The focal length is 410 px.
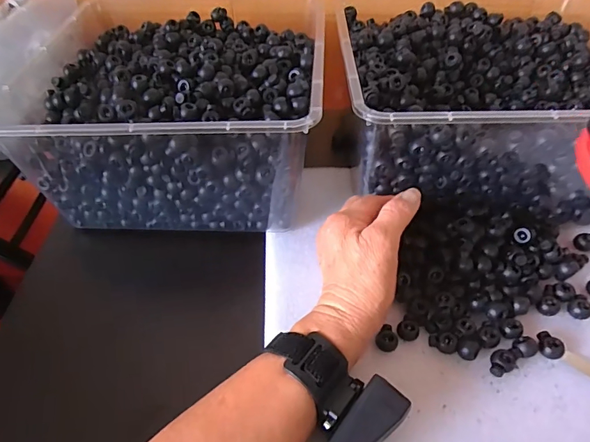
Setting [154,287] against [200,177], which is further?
[154,287]

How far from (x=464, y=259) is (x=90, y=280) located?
412mm

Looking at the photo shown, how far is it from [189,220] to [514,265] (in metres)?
0.312

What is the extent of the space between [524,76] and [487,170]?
18.1 centimetres

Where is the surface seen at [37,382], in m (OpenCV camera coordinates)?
(-0.268, 0.168, 0.401)

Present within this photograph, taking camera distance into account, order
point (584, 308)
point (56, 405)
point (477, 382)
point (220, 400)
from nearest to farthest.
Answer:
point (220, 400) → point (477, 382) → point (584, 308) → point (56, 405)

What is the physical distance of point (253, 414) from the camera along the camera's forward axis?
253 mm

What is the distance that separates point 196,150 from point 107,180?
97mm

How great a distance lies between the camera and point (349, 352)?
0.941 ft

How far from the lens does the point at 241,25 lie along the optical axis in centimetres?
52.6

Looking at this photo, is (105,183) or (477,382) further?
(105,183)

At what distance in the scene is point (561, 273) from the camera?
15.34 inches

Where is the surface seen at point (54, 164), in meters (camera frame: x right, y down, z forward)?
(-0.223, -0.052, 0.369)

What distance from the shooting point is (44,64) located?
1.897ft

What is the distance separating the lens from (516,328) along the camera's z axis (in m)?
0.354

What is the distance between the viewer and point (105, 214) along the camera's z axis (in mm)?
420

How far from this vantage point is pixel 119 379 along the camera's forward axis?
503mm

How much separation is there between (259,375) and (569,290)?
29.1cm

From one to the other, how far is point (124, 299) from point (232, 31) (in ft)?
1.203

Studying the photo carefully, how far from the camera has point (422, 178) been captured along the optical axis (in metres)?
0.395

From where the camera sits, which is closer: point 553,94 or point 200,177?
point 200,177

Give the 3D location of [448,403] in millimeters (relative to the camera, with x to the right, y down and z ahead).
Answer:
(117, 141, 317)

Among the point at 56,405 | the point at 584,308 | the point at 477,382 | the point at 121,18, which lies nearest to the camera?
the point at 477,382
